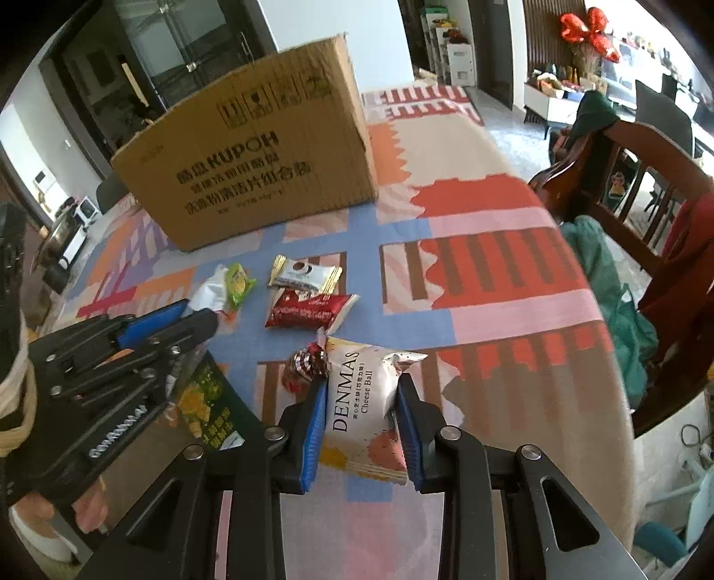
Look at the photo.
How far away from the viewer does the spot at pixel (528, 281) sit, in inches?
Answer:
roughly 6 inches
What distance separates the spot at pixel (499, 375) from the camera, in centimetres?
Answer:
roughly 14 centimetres
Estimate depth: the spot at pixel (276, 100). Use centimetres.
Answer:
roughly 14 centimetres
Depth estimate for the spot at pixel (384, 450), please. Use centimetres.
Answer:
roughly 10 centimetres
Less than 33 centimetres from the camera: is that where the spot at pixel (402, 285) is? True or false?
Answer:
true
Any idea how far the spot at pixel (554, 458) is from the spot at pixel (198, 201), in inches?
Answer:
roughly 13 inches
